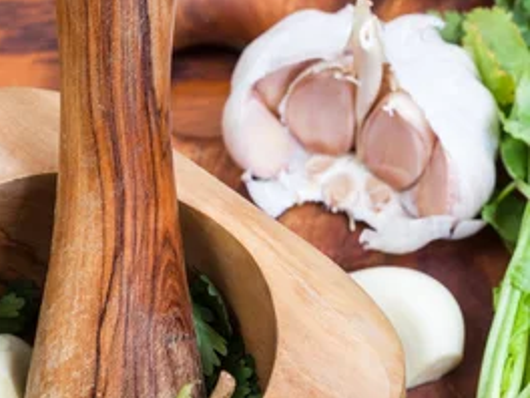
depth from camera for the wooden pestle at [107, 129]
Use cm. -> ~43.3 cm
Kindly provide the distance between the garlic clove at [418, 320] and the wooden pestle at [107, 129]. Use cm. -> ~11.0 cm
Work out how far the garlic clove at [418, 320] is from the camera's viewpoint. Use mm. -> ~512 mm
